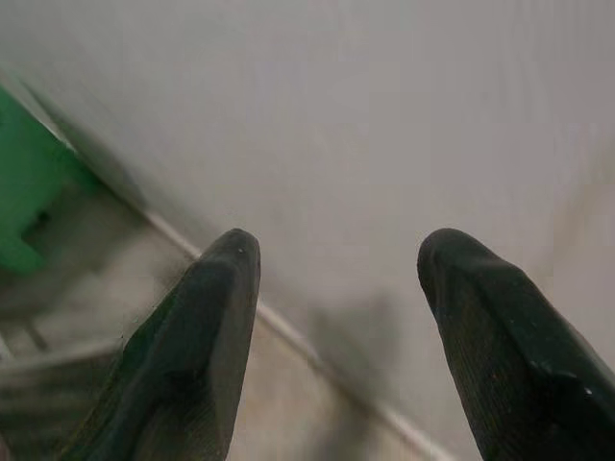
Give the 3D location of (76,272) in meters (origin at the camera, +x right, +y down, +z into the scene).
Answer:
(-0.564, 0.112, 0.950)

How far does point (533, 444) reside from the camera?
60 millimetres

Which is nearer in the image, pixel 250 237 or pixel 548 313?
pixel 548 313

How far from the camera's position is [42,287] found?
0.941 meters

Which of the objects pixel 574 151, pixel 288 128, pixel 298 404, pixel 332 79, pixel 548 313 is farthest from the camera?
pixel 298 404

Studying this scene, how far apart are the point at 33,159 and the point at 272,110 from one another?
2.896ft

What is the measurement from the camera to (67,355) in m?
0.824

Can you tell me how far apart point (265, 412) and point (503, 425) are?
0.726m

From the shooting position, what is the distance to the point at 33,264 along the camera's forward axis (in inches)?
38.27

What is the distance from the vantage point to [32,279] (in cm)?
95.6

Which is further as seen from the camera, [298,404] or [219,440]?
[298,404]

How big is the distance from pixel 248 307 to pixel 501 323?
0.051 meters

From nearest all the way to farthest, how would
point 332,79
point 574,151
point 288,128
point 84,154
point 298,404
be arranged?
point 574,151, point 332,79, point 288,128, point 298,404, point 84,154

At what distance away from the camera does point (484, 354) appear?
0.070 meters

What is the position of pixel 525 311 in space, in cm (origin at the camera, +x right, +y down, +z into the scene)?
(3.6, 1.4, 6.5)

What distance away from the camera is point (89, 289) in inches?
36.15

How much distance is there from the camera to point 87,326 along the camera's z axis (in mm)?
873

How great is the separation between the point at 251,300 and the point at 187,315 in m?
0.026

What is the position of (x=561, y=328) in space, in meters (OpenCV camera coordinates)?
(0.040, 0.016, 0.062)

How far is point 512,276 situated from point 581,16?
0.071m

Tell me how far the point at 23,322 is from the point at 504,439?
1094 mm

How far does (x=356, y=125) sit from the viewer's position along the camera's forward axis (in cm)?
17.7
